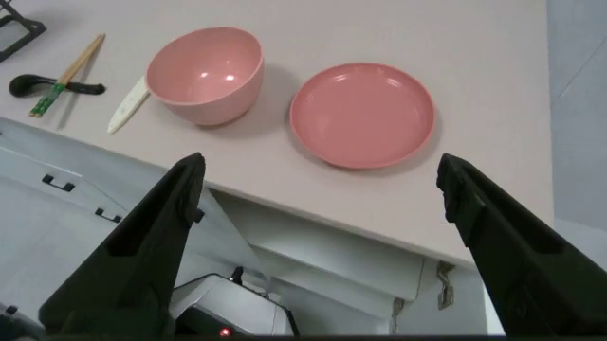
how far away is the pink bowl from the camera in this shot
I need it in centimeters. 42.8 cm
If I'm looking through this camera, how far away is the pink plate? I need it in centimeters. 38.8 cm
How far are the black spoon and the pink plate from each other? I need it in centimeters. 52.8 cm
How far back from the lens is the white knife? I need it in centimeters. 44.1 cm
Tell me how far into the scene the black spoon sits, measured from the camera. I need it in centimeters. 48.4 cm
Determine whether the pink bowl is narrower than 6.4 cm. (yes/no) no
